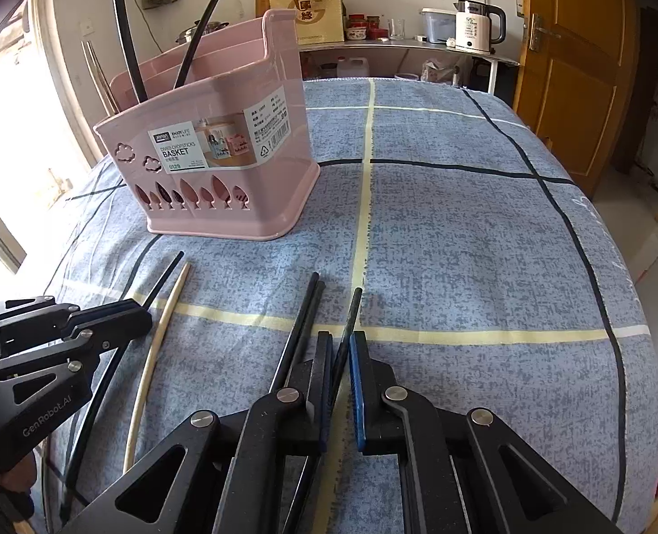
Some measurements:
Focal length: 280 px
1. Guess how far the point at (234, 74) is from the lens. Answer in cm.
Estimated at 10.0 centimeters.
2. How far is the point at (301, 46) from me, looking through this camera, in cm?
About 91.1 centimeters from the camera.
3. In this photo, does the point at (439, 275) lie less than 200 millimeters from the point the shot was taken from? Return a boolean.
True
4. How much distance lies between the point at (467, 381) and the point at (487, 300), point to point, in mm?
My estimate is 47 millimeters.
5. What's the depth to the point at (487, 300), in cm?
Roughly 13.0 centimeters.
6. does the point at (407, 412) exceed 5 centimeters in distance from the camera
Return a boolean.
True
